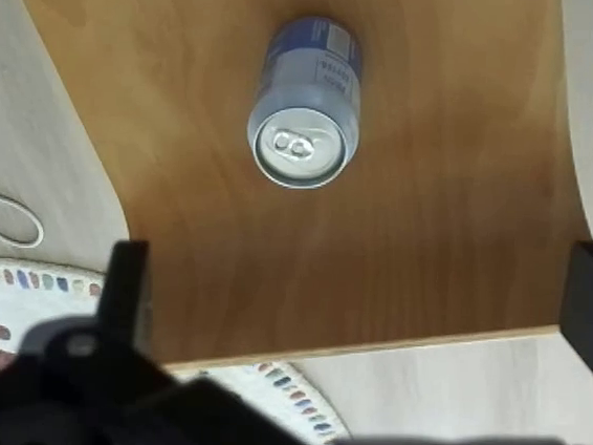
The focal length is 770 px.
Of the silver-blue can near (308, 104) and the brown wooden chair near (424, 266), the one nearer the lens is the silver-blue can.
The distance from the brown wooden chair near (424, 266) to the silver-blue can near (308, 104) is 208 mm.
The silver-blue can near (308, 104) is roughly 65 mm across.
